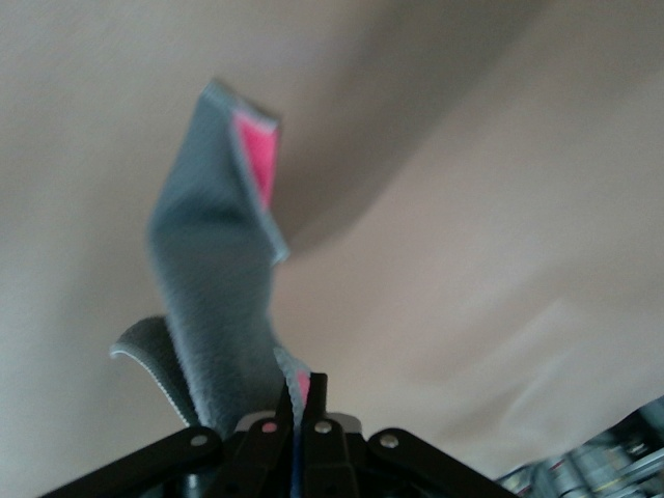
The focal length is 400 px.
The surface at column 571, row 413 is zero centimetres above the table.
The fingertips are sixteen centimetres off the table.
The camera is twenty-six centimetres above the table.
